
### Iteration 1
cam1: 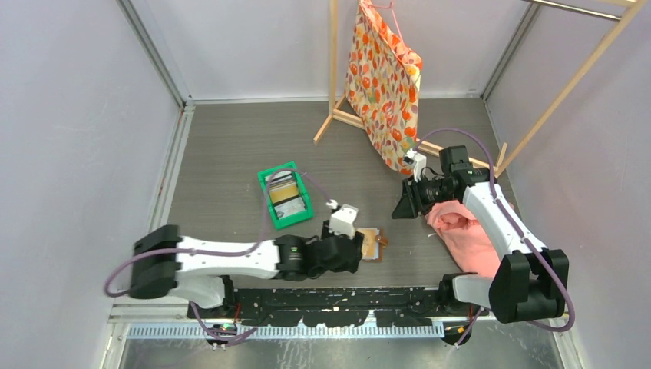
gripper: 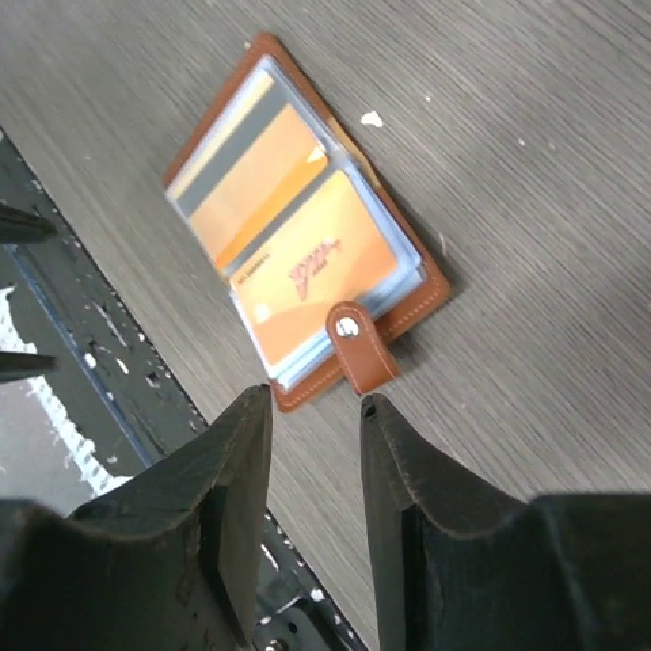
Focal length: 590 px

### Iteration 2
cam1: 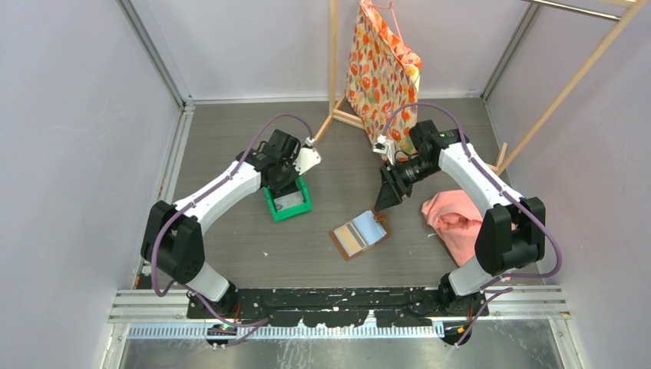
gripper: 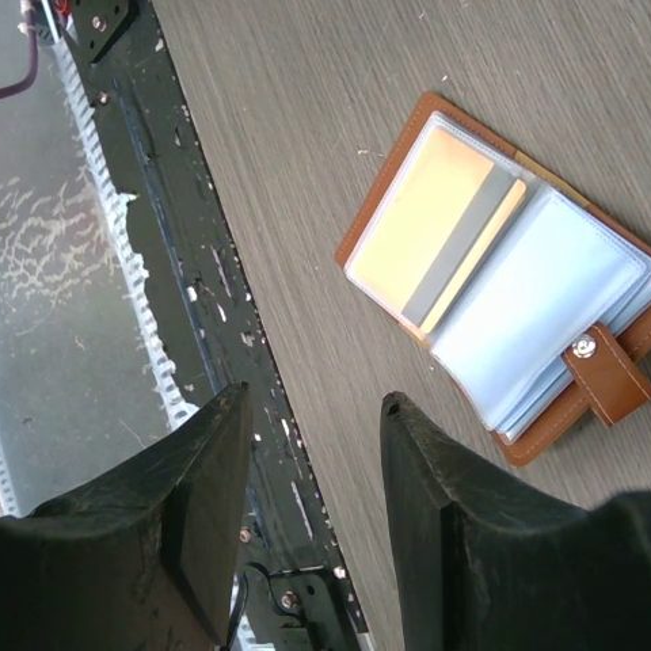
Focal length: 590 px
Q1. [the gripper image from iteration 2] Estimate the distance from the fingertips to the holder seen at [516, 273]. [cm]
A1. 14.6 cm

